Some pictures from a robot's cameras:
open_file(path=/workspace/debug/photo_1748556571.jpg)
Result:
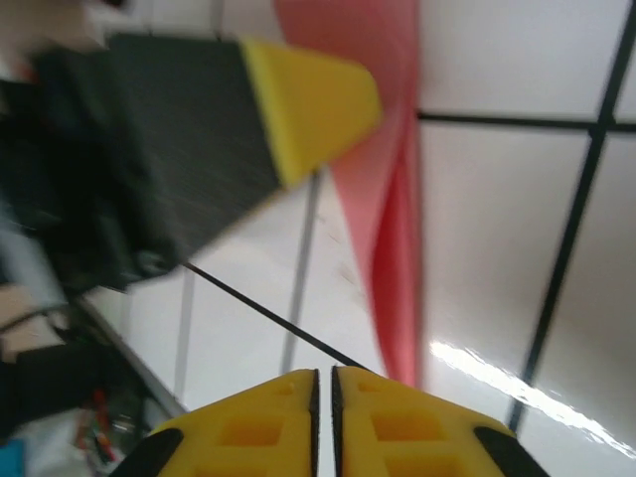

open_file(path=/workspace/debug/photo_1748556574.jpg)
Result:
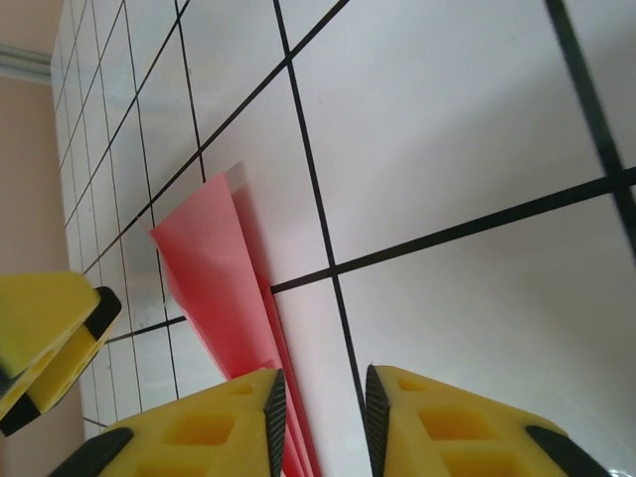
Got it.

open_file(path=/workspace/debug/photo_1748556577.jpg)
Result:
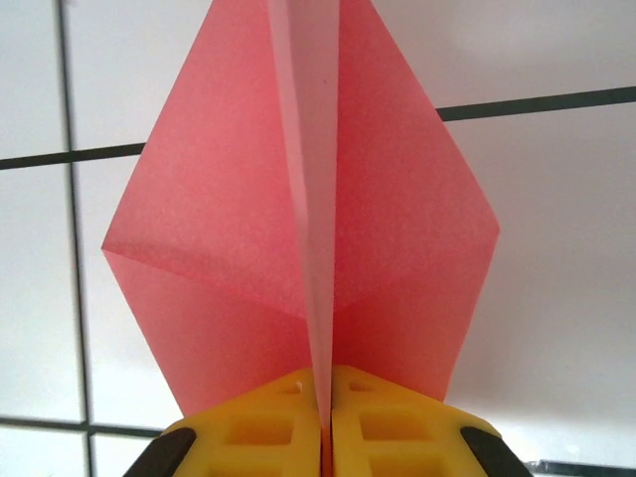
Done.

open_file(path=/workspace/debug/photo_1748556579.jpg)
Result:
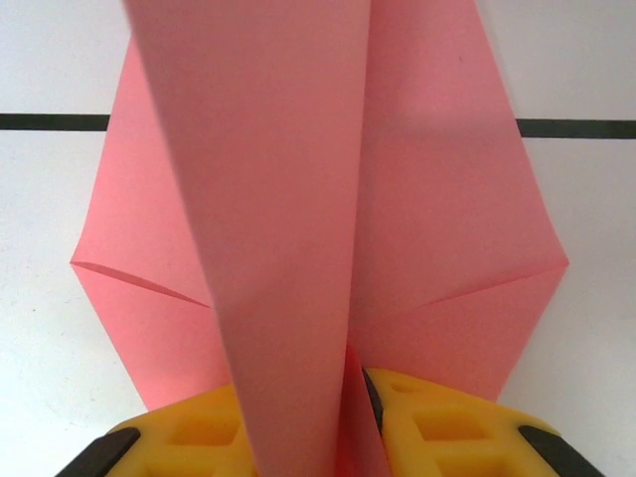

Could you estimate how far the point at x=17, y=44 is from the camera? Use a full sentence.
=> The point at x=17, y=44 appears at a camera distance of 9.3 cm.
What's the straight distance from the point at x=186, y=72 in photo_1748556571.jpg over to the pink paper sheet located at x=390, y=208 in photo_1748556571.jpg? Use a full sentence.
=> Measured point to point, the point at x=186, y=72 in photo_1748556571.jpg and the pink paper sheet located at x=390, y=208 in photo_1748556571.jpg are 8.4 cm apart.
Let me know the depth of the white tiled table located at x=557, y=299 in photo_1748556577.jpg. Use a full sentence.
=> Along the camera's viewing axis, the white tiled table located at x=557, y=299 in photo_1748556577.jpg is 10.6 cm out.
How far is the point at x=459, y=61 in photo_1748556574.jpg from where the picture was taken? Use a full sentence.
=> Measured from the camera, the point at x=459, y=61 in photo_1748556574.jpg is 11.8 cm away.
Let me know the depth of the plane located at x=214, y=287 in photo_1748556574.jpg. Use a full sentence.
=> The photo places the plane located at x=214, y=287 in photo_1748556574.jpg at a depth of 22.8 cm.
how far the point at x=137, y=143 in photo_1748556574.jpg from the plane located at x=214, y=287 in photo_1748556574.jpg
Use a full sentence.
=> The distance separating the point at x=137, y=143 in photo_1748556574.jpg and the plane located at x=214, y=287 in photo_1748556574.jpg is roughly 19.1 cm.
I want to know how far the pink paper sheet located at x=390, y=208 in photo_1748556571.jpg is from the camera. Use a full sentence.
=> The range from the camera to the pink paper sheet located at x=390, y=208 in photo_1748556571.jpg is 14.5 cm.
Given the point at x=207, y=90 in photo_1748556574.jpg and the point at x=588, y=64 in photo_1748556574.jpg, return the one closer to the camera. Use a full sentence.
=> Between the point at x=207, y=90 in photo_1748556574.jpg and the point at x=588, y=64 in photo_1748556574.jpg, the one more in the foreground is the point at x=588, y=64 in photo_1748556574.jpg.
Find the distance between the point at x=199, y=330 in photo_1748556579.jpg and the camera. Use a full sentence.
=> The camera is separated from the point at x=199, y=330 in photo_1748556579.jpg by 9.3 cm.
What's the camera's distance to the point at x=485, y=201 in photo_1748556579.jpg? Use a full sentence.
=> The point at x=485, y=201 in photo_1748556579.jpg appears at a camera distance of 8.4 cm.
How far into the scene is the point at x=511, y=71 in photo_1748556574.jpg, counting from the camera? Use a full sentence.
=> Measured from the camera, the point at x=511, y=71 in photo_1748556574.jpg is 10.7 cm away.
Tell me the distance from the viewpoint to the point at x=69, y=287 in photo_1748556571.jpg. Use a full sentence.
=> The z-distance from the camera to the point at x=69, y=287 in photo_1748556571.jpg is 10.5 cm.
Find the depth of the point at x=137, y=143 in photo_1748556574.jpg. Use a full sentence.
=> The depth of the point at x=137, y=143 in photo_1748556574.jpg is 34.5 cm.
